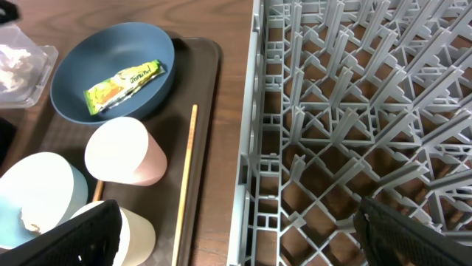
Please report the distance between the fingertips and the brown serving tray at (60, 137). Roughly 41.5 cm
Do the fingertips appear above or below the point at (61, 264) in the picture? Above
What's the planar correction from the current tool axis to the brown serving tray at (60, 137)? 28.9 cm to the left / 10.0 cm down
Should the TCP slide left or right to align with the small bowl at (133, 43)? Left
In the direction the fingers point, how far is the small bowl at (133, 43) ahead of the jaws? Roughly 37.8 cm
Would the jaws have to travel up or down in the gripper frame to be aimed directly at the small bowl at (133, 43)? Up
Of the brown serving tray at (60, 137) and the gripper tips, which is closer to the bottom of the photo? The gripper tips
